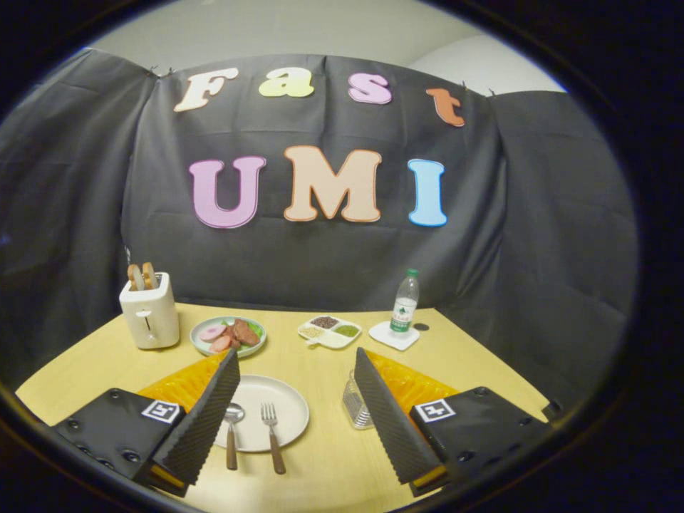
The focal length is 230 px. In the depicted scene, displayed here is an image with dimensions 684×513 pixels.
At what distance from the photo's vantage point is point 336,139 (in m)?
0.82

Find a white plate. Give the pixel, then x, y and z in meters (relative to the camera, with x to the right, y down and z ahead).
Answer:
(283, 400), at (-0.096, 0.311, 0.349)

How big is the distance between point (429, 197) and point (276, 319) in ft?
2.68

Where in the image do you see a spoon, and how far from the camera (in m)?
(233, 431), 0.242 m

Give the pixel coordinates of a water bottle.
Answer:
(405, 301)

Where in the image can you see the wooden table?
[326, 455]

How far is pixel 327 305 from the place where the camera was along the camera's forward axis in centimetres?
93.3

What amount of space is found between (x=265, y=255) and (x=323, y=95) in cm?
83.8

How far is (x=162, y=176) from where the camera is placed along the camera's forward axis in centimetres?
71.4

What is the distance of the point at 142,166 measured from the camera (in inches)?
26.69

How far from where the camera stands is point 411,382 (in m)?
0.10

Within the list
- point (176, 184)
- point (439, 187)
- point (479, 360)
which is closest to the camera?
point (479, 360)

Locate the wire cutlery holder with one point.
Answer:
(357, 407)

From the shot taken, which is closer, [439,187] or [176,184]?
[176,184]

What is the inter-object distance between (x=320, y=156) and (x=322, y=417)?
0.92m

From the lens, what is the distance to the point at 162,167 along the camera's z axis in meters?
0.70

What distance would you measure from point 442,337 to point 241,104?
1278 millimetres

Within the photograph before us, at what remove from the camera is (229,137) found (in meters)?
0.75

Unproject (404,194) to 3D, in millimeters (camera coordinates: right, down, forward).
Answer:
(261, -289, 903)

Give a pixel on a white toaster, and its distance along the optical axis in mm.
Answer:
(150, 313), 401 mm

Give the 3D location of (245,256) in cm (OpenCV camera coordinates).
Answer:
(-36.9, -0.4, 84.3)

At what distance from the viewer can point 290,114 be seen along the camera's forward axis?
2.537 feet

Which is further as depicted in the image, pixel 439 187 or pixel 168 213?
pixel 439 187
